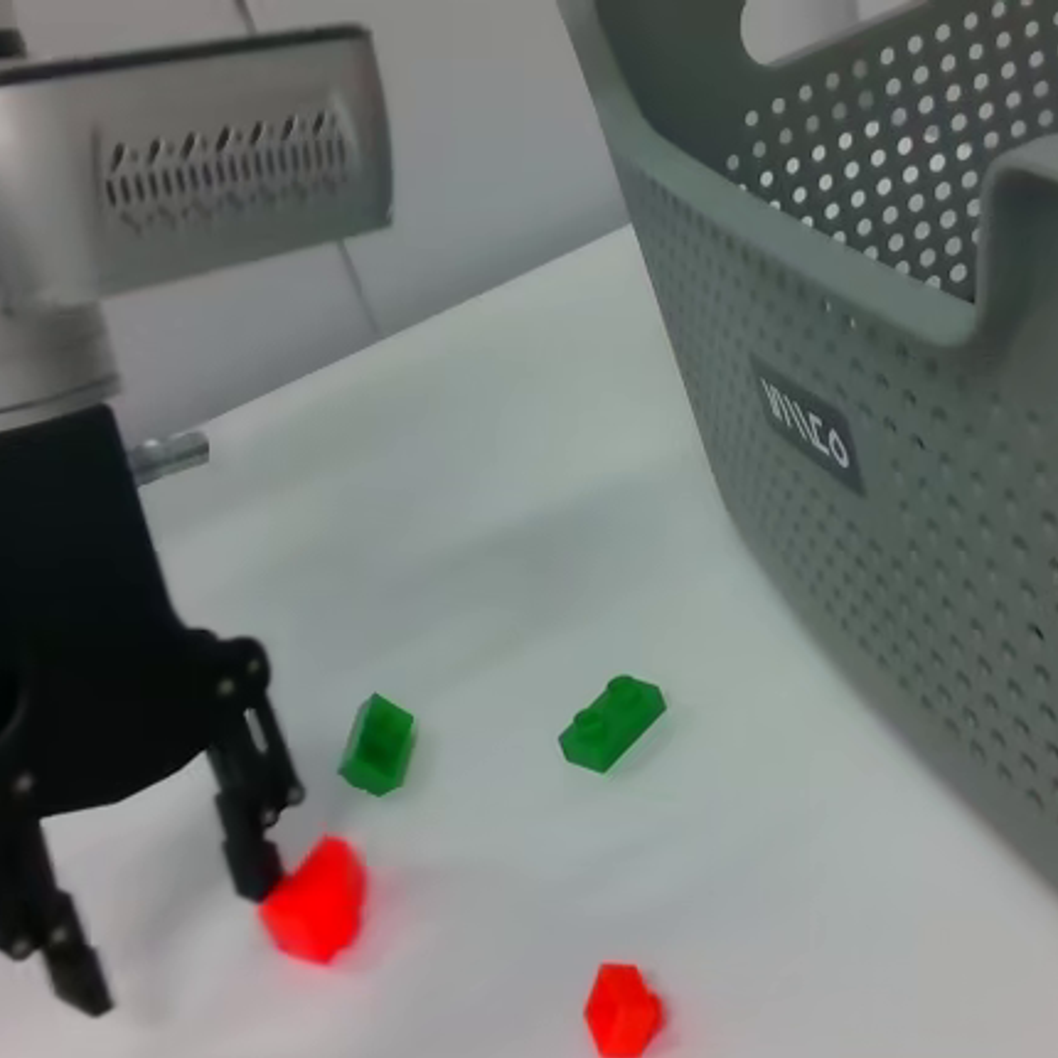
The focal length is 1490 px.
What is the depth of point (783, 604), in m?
0.479
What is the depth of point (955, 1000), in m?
0.339
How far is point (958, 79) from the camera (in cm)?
50.9
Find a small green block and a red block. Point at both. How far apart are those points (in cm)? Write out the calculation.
Small green block: at (626, 712), depth ≈ 44.9 cm
Red block: at (313, 909), depth ≈ 41.0 cm
Offset across the image ≈ 10.2 cm
Depth offset = 44.9 - 41.0 = 3.9 cm
Total distance = √(offset across the image² + depth offset²) = √(10.2² + 3.9²) = 10.9 cm
